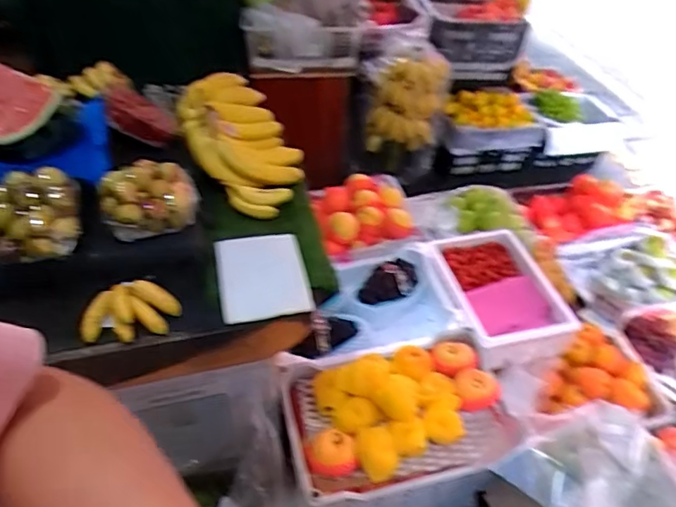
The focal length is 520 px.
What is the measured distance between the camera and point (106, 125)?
3.449 ft

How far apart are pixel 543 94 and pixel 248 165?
1.999m

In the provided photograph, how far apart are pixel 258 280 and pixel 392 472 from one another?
0.490 metres

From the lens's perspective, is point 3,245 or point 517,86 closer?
point 3,245

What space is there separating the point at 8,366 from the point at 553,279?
5.174 ft

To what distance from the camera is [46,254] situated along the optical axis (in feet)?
2.672

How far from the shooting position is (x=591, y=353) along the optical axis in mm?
1444

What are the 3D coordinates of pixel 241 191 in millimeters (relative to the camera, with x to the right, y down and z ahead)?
(-188, -121, 1029)

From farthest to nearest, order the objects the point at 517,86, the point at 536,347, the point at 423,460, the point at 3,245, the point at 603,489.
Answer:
the point at 517,86
the point at 536,347
the point at 423,460
the point at 603,489
the point at 3,245

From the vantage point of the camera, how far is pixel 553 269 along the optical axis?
163.6 centimetres

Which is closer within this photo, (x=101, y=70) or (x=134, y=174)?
(x=134, y=174)

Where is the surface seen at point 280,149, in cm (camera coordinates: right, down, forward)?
(-12.1, -22.2, 112.1)

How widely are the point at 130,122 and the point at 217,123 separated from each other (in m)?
0.163

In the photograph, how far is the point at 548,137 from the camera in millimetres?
2440

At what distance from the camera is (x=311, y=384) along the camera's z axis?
1.208 metres

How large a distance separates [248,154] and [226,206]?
118mm

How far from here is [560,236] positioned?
6.254 ft

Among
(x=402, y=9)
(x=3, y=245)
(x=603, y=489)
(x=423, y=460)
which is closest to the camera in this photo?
(x=3, y=245)

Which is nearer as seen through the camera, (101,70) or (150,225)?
(150,225)

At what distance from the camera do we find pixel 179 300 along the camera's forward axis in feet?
2.844

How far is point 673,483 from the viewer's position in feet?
3.349

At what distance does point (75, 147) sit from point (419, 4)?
1840 mm

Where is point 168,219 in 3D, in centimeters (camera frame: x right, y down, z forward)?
(-28.3, -5.6, 88.0)
